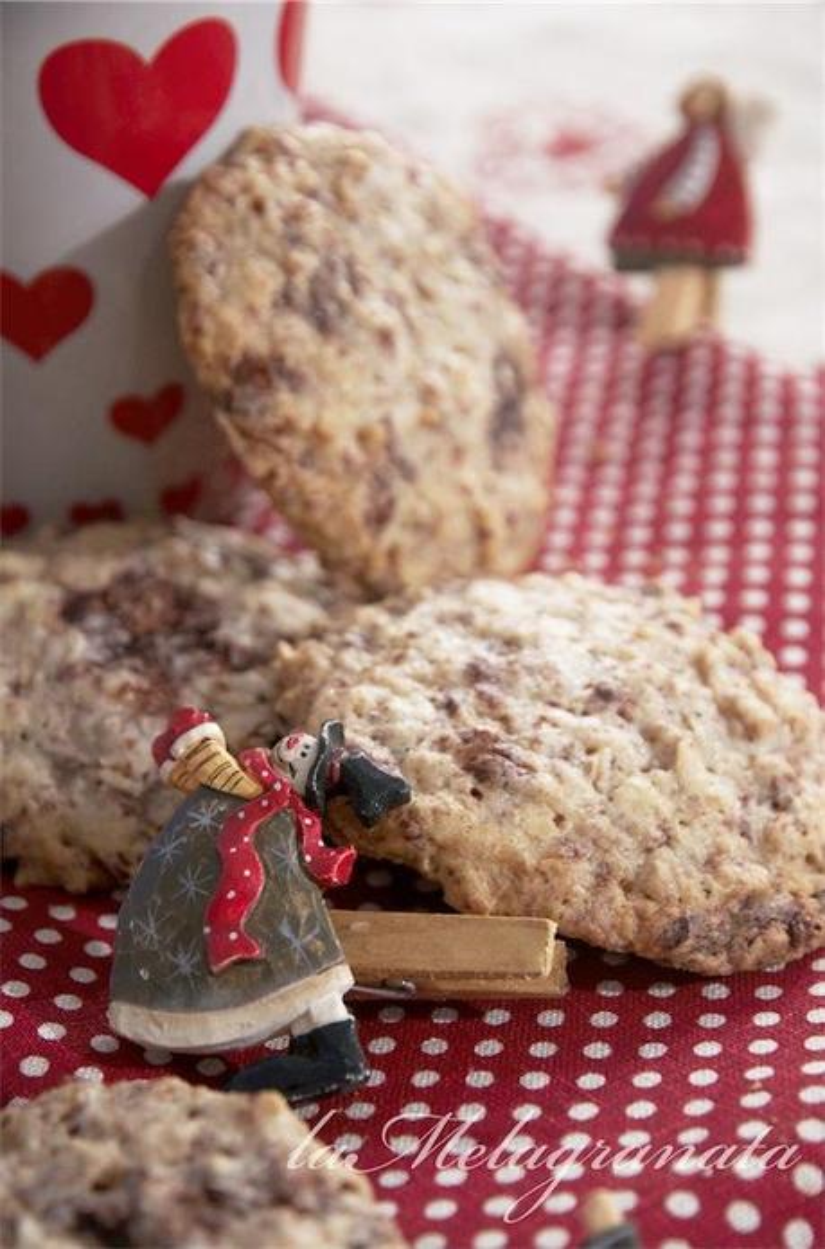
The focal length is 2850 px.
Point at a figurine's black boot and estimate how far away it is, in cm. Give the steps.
Location: (310, 1066)
Edges: (227, 1088), (360, 1050)
Span in pixels = sqrt((360 - 227)**2 + (1088 - 1050)**2) = 138 px
Actual span ~ 1.7 cm
Depth = focal length * actual span / span in pixels = 2850 * 1.7 / 138 = 35.1 cm
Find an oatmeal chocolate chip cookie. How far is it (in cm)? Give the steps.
Location: (365, 354)
Edges: (247, 132), (480, 570)
Span in pixels = sqrt((480 - 247)**2 + (570 - 132)**2) = 496 px
Actual span ~ 7.3 cm
Depth = focal length * actual span / span in pixels = 2850 * 7.3 / 496 = 41.9 cm
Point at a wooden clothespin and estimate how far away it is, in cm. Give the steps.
Location: (452, 955)
Edges: (344, 947), (565, 962)
Span in pixels = sqrt((565 - 344)**2 + (962 - 947)**2) = 222 px
Actual span ~ 2.8 cm
Depth = focal length * actual span / span in pixels = 2850 * 2.8 / 222 = 35.9 cm
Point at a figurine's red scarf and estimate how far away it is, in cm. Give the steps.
Location: (250, 863)
Edges: (214, 971), (292, 788)
Span in pixels = sqrt((292 - 214)**2 + (971 - 788)**2) = 199 px
Actual span ~ 2.4 cm
Depth = focal length * actual span / span in pixels = 2850 * 2.4 / 199 = 34.4 cm
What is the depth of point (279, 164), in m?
0.42
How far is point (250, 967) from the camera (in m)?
0.34
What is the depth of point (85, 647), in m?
0.40
